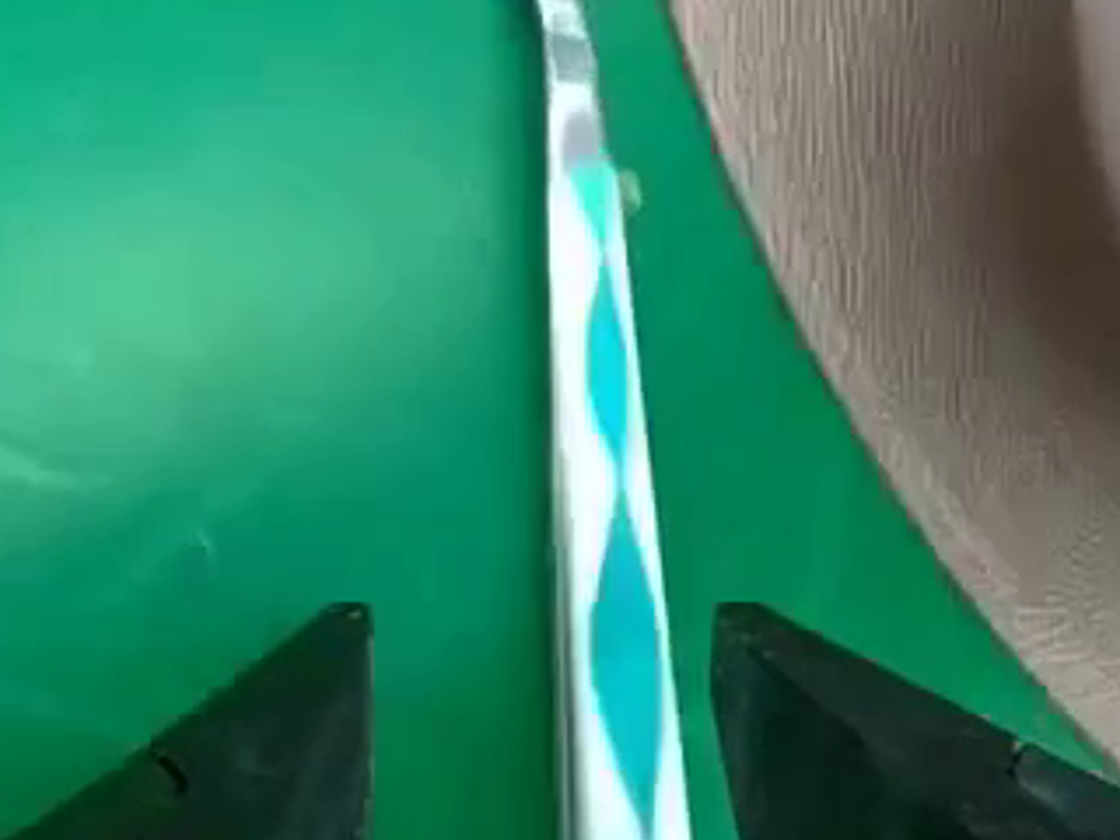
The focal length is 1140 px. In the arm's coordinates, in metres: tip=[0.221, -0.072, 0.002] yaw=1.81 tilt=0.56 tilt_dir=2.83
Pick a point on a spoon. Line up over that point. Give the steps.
Spoon: at (600, 418)
Spot straight below the gripper: (500, 651)
Error right in the image ≈ 0.011 m
Error up in the image ≈ 0.026 m
Image right, in the arm's axes = (cos(yaw), sin(yaw)) = (cos(1.81), sin(1.81)) = (-0.237, 0.972)
Image up, in the arm's axes = (-sin(yaw), cos(yaw)) = (-0.972, -0.237)
Move = error right · image right + error up · image up = 0.011 · (-0.237, 0.972) + 0.026 · (-0.972, -0.237) = (-0.028, 0.005) m
Goal = tip + move = (0.221, -0.072) + (-0.028, 0.005) = (0.193, -0.067) m
Distance to move = √((-0.028)² + 0.005²) = 0.028 m
Already lined up (within 0.02 m)? 0.028 ≥ 0.02, so no
